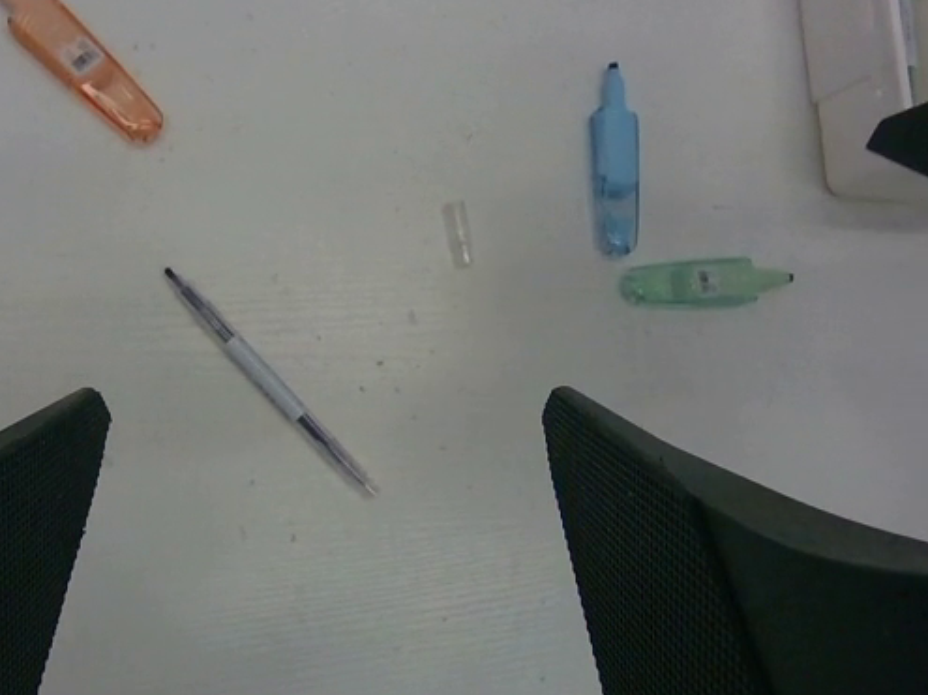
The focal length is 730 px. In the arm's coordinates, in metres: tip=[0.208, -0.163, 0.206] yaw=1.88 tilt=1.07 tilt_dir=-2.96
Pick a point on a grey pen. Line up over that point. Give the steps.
Grey pen: pixel (242, 354)
Going straight down, the gripper lands at: (235, 465)
Gap right in the image ≈ 0.002 m
Gap up in the image ≈ 0.051 m
Image right, in the arm's axes = (cos(yaw), sin(yaw)) = (cos(1.88), sin(1.88)) = (-0.304, 0.953)
Image up, in the arm's axes = (-sin(yaw), cos(yaw)) = (-0.953, -0.304)
Move = gap right · image right + gap up · image up = 0.002 · (-0.304, 0.953) + 0.051 · (-0.953, -0.304) = (-0.049, -0.014) m
Goal = tip + move = (0.208, -0.163) + (-0.049, -0.014) = (0.159, -0.177) m
Distance to move = √((-0.049)² + (-0.014)²) = 0.051 m
Already lined up (within 0.02 m)? 0.051 ≥ 0.02, so no
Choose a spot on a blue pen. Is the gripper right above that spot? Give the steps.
Blue pen: pixel (613, 122)
Going straight down, the gripper lands at: (235, 465)
Gap right in the image ≈ 0.199 m
Gap up in the image ≈ 0.186 m
Image right, in the arm's axes = (cos(yaw), sin(yaw)) = (cos(1.88), sin(1.88)) = (-0.304, 0.953)
Image up, in the arm's axes = (-sin(yaw), cos(yaw)) = (-0.953, -0.304)
Move = gap right · image right + gap up · image up = 0.199 · (-0.304, 0.953) + 0.186 · (-0.953, -0.304) = (-0.238, 0.133) m
Goal = tip + move = (0.208, -0.163) + (-0.238, 0.133) = (-0.030, -0.030) m
Distance to move = √((-0.238)² + 0.133²) = 0.273 m
Lined up (within 0.02 m)? 0.273 ≥ 0.02, so no
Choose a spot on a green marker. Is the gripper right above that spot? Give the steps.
Green marker: pixel (702, 281)
Going straight down, the gripper lands at: (235, 465)
Gap right in the image ≈ 0.250 m
Gap up in the image ≈ 0.100 m
Image right, in the arm's axes = (cos(yaw), sin(yaw)) = (cos(1.88), sin(1.88)) = (-0.304, 0.953)
Image up, in the arm's axes = (-sin(yaw), cos(yaw)) = (-0.953, -0.304)
Move = gap right · image right + gap up · image up = 0.250 · (-0.304, 0.953) + 0.100 · (-0.953, -0.304) = (-0.171, 0.208) m
Goal = tip + move = (0.208, -0.163) + (-0.171, 0.208) = (0.037, 0.045) m
Distance to move = √((-0.171)² + 0.208²) = 0.269 m
Lined up (within 0.02 m)? 0.269 ≥ 0.02, so no
